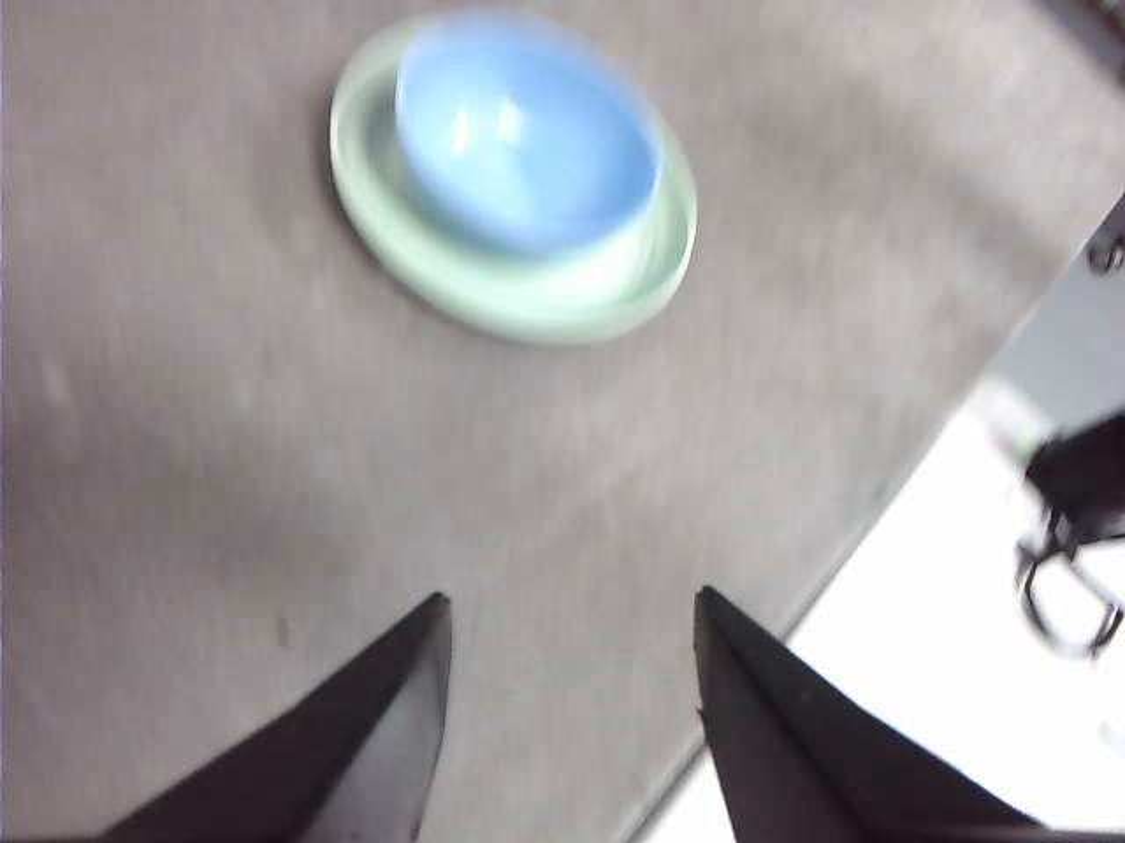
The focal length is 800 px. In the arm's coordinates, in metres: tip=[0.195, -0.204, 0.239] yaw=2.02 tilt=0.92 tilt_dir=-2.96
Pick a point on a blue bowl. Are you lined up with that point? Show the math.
Blue bowl: pixel (533, 148)
Going straight down, the gripper lands at: (392, 772)
Gap right in the image ≈ 0.040 m
Gap up in the image ≈ 0.326 m
Image right, in the arm's axes = (cos(yaw), sin(yaw)) = (cos(2.02), sin(2.02)) = (-0.434, 0.901)
Image up, in the arm's axes = (-sin(yaw), cos(yaw)) = (-0.901, -0.434)
Move = gap right × image right + gap up × image up = 0.040 × (-0.434, 0.901) + 0.326 × (-0.901, -0.434) = (-0.311, -0.105) m
Goal = tip + move = (0.195, -0.204) + (-0.311, -0.105) = (-0.116, -0.309) m
Length of the move = √((-0.311)² + (-0.105)²) = 0.328 m
Lined up (within 0.02 m)? 0.328 ≥ 0.02, so no
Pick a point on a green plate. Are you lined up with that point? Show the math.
Green plate: pixel (591, 294)
Going straight down, the gripper lands at: (392, 772)
Gap right in the image ≈ 0.079 m
Gap up in the image ≈ 0.240 m
Image right, in the arm's axes = (cos(yaw), sin(yaw)) = (cos(2.02), sin(2.02)) = (-0.434, 0.901)
Image up, in the arm's axes = (-sin(yaw), cos(yaw)) = (-0.901, -0.434)
Move = gap right × image right + gap up × image up = 0.079 × (-0.434, 0.901) + 0.240 × (-0.901, -0.434) = (-0.251, -0.033) m
Goal = tip + move = (0.195, -0.204) + (-0.251, -0.033) = (-0.056, -0.237) m
Length of the move = √((-0.251)² + (-0.033)²) = 0.253 m
Lined up (within 0.02 m)? 0.253 ≥ 0.02, so no
